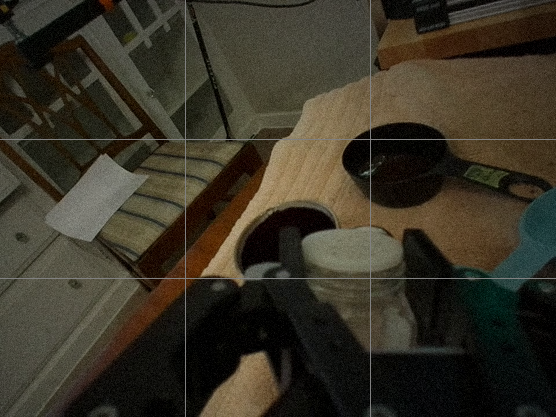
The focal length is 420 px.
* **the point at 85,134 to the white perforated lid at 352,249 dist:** 1420mm
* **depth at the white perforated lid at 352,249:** 163mm
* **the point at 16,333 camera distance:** 1358mm
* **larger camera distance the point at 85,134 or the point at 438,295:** The point at 85,134
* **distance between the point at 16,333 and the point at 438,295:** 1563mm
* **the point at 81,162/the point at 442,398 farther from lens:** The point at 81,162
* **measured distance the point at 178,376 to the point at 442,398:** 53mm
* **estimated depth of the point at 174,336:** 96mm
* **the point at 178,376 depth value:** 88mm
